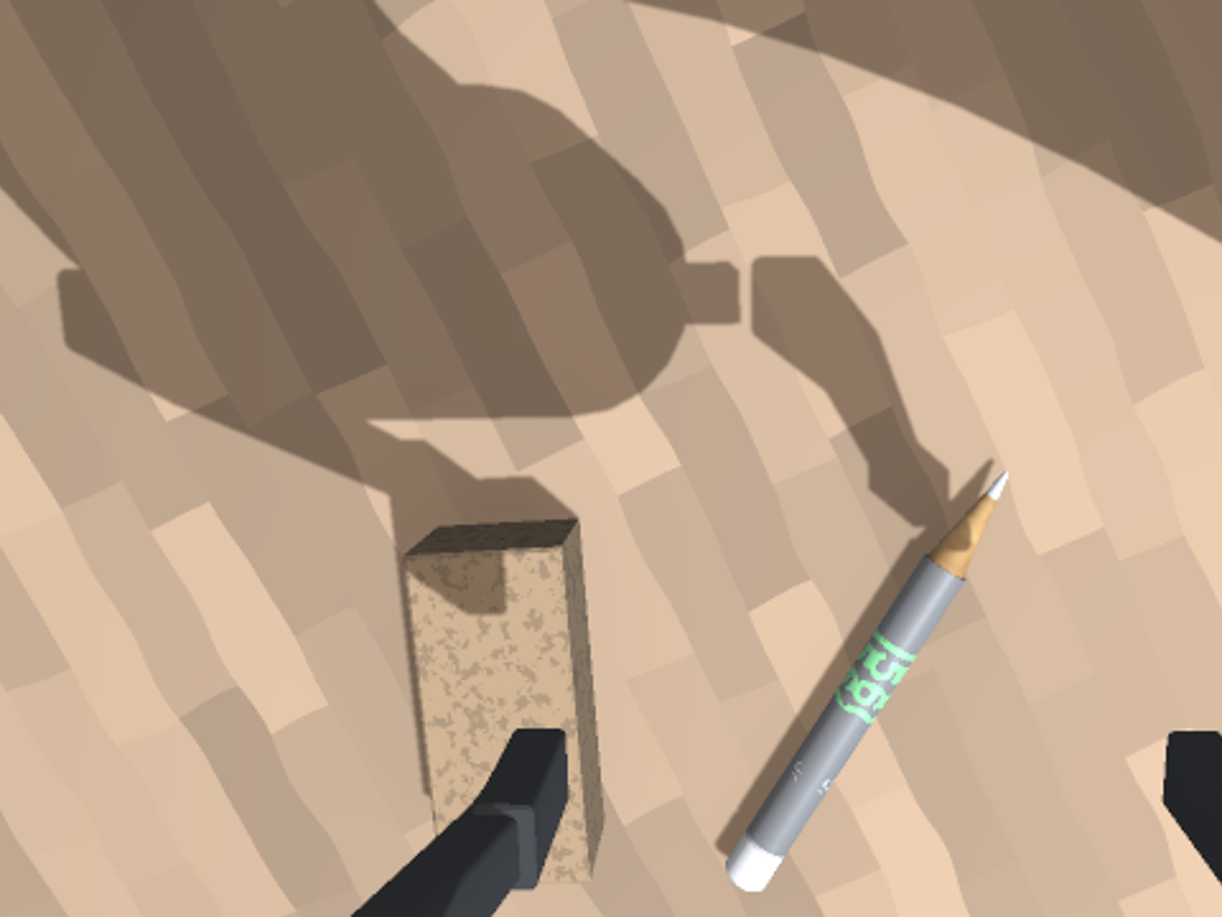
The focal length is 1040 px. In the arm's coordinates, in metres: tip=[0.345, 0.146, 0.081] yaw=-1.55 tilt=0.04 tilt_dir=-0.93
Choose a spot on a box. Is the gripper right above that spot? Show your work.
Box: pixel (505, 668)
Spot straight below the gripper: (824, 618)
Gap right in the image ≈ -0.067 m
Gap up in the image ≈ -0.001 m
Image right, in the arm's axes = (cos(yaw), sin(yaw)) = (cos(-1.55), sin(-1.55)) = (0.021, -1.000)
Image up, in the arm's axes = (-sin(yaw), cos(yaw)) = (1.000, 0.021)
Move = gap right × image right + gap up × image up = -0.067 × (0.021, -1.000) + (-0.001) × (1.000, 0.021) = (-0.002, 0.067) m
Target = tip + move = (0.345, 0.146) + (-0.002, 0.067) = (0.343, 0.213) m
Length of the move = √((-0.002)² + 0.067²) = 0.067 m
Lined up (within 0.02 m)? 0.067 ≥ 0.02, so no
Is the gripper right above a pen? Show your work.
Pen: pixel (859, 699)
Spot straight below the gripper: (824, 618)
Gap right in the image ≈ 0.007 m
Gap up in the image ≈ -0.015 m
Image right, in the arm's axes = (cos(yaw), sin(yaw)) = (cos(-1.55), sin(-1.55)) = (0.021, -1.000)
Image up, in the arm's axes = (-sin(yaw), cos(yaw)) = (1.000, 0.021)
Move = gap right × image right + gap up × image up = 0.007 × (0.021, -1.000) + (-0.015) × (1.000, 0.021) = (-0.015, -0.007) m
Target = tip + move = (0.345, 0.146) + (-0.015, -0.007) = (0.330, 0.139) m
Length of the move = √((-0.015)² + (-0.007)²) = 0.017 m
Lined up (within 0.02 m)? 0.017 < 0.02, so yes
